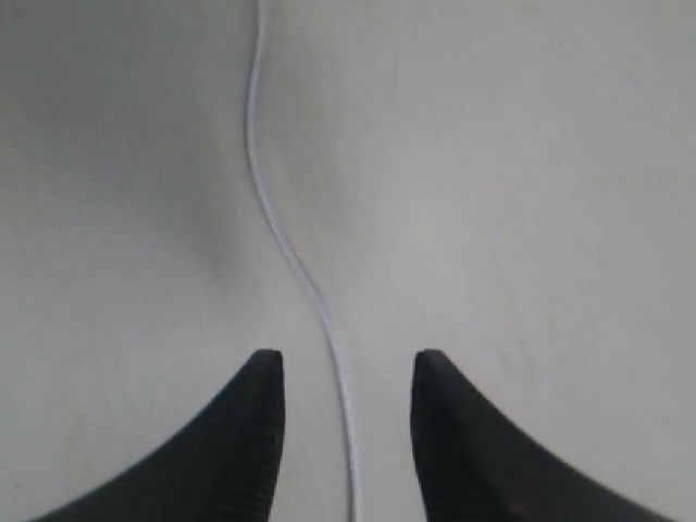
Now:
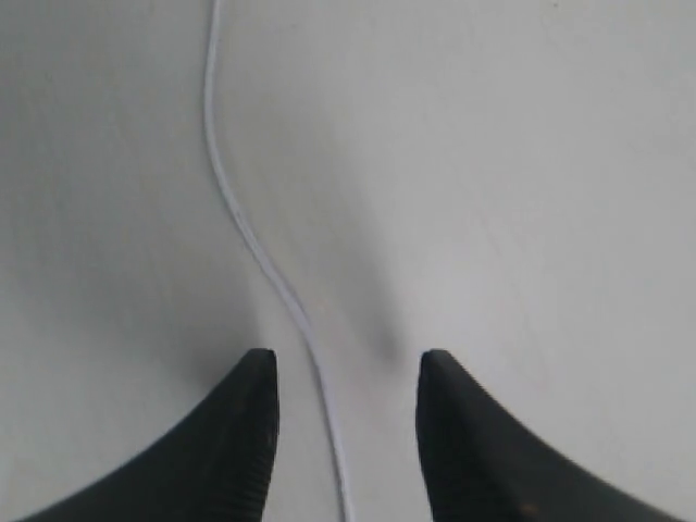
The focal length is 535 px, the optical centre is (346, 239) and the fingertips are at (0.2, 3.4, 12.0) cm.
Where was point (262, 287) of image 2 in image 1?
[289, 283]
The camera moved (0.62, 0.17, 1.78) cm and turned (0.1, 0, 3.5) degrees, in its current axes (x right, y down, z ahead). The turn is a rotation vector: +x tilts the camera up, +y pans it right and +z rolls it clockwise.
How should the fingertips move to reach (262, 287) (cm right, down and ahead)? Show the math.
In image 1: (289, 283)
Lens distortion: small
Without the rotation = (289, 283) rotated by (-0.1, 0, -3.5) degrees = (292, 287)
Disparity in x = 292 - 262 = 30 px
Pixels from centre = 292 - 346 = -54 px
Depth = (focal length * move right - pixels from centre * move ahead) / disparity = (535 * 0.62 - (-54) * 1.78) / 30 = (331.7 - (-96.12)) / 30 = 427.82 / 30 = 14.3 cm
Right of the camera = (x - centre x) * depth / focal length = (262 - 346) * 14.3 / 535 = -2.2 cm
Down from the camera = (y - centre y) * depth / focal length = (287 - 239) * 14.3 / 535 = 1.3 cm
From the fingertips = (right, down, depth) - fingertips = (-2.2, 1.3, 14.3) - (0.2, 3.4, 12.0) = (-2.4, -2.1, 2.3) cm
Between the fingers? no
